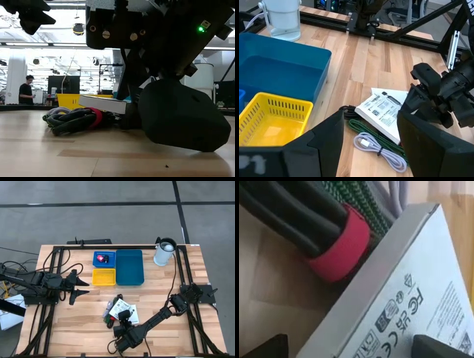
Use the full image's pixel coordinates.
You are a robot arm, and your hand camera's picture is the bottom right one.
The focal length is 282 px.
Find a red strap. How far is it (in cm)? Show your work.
Position in the image: (340, 252)
Opposite edges: (323, 278), (362, 216)
Size in pixels = √((362 − 323)² + (278 − 216)²) = 73 px
Real size ≈ 2.5 cm
Distance from the camera = focal length × real size / size in pixels = 282 × 2.5 / 73 = 9.7 cm
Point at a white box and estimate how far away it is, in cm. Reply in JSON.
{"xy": [401, 338], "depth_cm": 9.6}
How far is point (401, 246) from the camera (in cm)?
9.3
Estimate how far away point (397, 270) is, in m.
0.090
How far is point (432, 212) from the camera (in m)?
0.103
